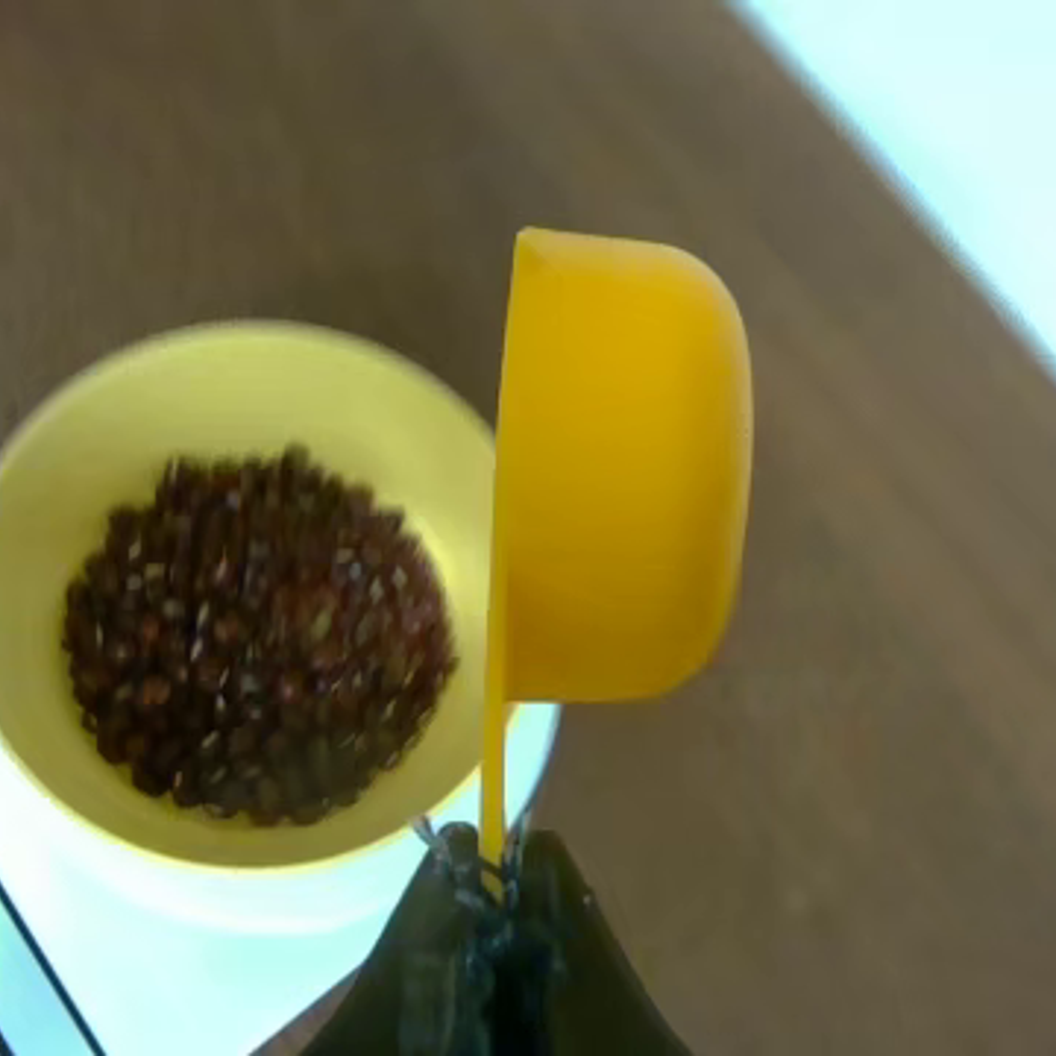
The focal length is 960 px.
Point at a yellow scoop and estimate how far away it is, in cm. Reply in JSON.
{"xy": [626, 406], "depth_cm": 10.6}
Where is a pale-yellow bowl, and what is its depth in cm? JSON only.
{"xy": [236, 385], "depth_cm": 22.9}
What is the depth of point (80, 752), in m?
0.204
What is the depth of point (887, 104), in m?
0.407
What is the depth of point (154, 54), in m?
0.346
